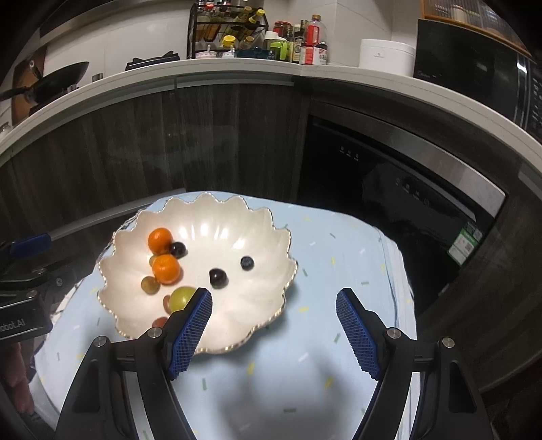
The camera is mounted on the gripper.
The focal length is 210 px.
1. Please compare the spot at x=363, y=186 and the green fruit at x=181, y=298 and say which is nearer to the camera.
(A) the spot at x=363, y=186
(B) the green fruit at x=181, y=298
(B) the green fruit at x=181, y=298
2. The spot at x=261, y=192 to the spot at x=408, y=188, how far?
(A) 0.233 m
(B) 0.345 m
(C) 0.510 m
(C) 0.510 m
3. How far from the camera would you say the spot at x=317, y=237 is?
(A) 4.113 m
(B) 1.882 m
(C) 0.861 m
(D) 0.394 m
(D) 0.394 m
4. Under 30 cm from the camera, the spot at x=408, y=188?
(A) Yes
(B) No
(B) No
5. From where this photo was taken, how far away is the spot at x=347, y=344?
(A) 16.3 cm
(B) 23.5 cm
(B) 23.5 cm
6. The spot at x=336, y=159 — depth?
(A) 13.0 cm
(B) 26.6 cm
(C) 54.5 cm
(C) 54.5 cm
